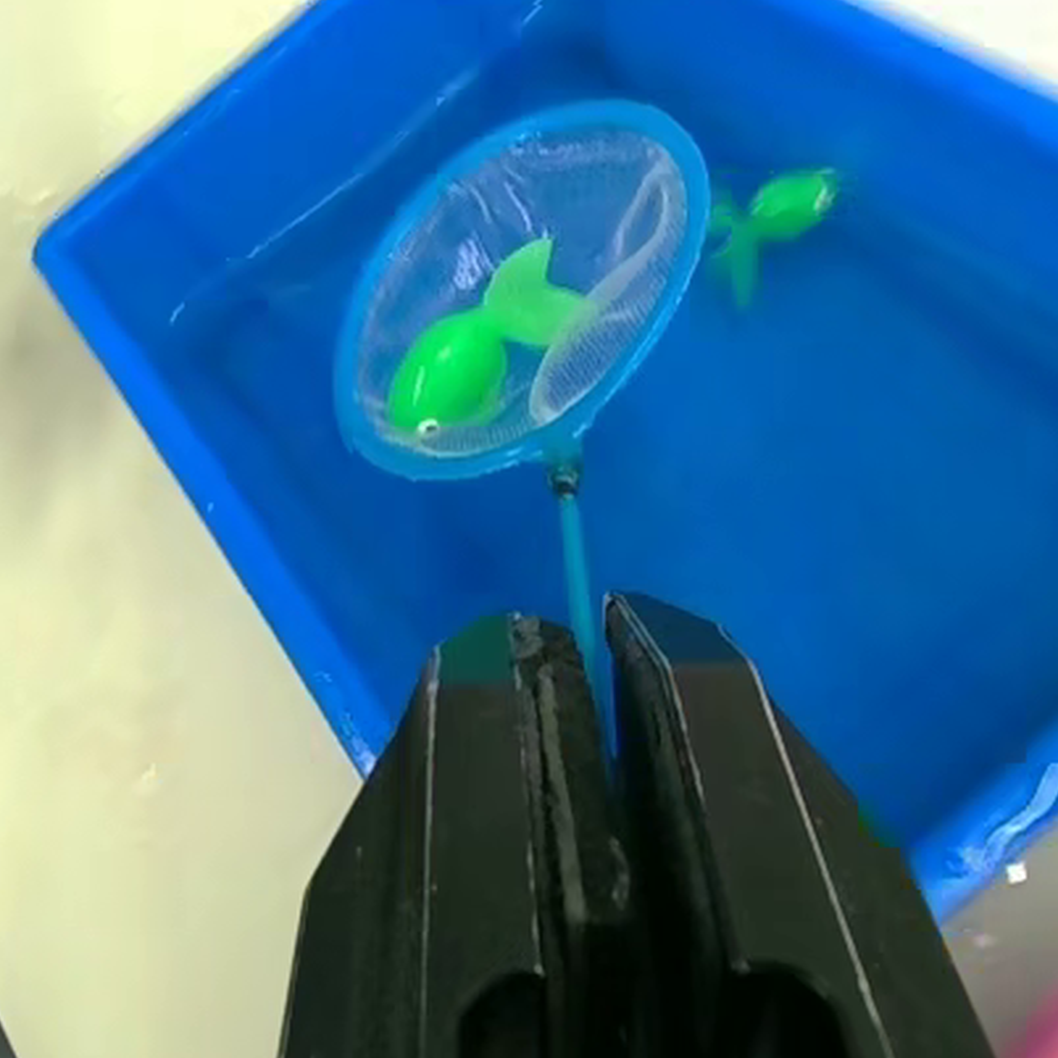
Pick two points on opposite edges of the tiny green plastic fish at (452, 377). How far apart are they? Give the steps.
Real span ≈ 3.8 cm
Endpoints: (401, 429), (548, 282)
Span in pixels = √((548 - 401)² + (429 - 282)²) = 208 px
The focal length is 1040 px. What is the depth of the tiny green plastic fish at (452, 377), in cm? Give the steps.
Distance from the camera = focal length × real span / span in pixels = 1040 × 3.8 / 208 = 19.0 cm
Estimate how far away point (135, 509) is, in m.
0.34
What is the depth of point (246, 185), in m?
0.32
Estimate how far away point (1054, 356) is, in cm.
23.4
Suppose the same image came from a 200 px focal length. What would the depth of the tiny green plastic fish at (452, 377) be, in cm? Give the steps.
Distance from the camera = focal length × real span / span in pixels = 200 × 3.8 / 208 = 3.7 cm
